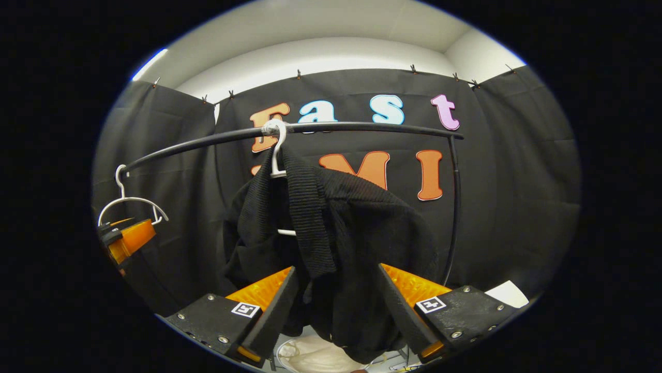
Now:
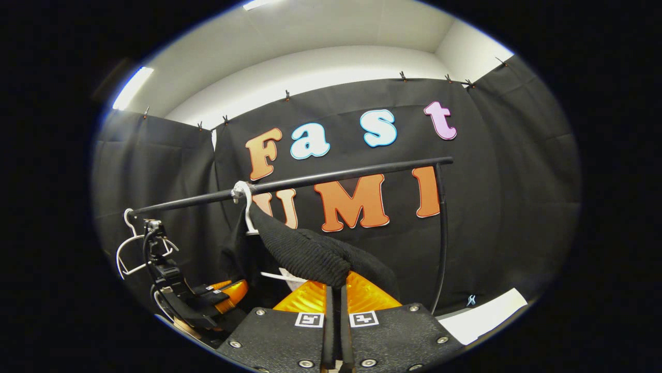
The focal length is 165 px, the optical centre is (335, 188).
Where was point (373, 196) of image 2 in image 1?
[378, 174]
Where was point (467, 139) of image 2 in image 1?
[469, 132]
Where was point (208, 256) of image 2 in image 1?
[198, 233]
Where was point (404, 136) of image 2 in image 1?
[411, 121]
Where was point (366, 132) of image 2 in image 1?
[375, 114]
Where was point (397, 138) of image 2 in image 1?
[404, 122]
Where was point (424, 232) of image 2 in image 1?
[424, 215]
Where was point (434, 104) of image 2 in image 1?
[441, 97]
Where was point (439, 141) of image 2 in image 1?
[442, 130]
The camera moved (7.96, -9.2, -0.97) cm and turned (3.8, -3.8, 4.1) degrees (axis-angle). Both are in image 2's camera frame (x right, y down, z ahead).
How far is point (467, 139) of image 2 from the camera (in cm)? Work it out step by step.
In image 1: (469, 132)
Lens distortion: too large to triangulate
Estimated depth: about 75.7 cm
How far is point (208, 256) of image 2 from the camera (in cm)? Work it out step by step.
In image 1: (198, 233)
Lens distortion: too large to triangulate
Estimated depth: about 79.4 cm
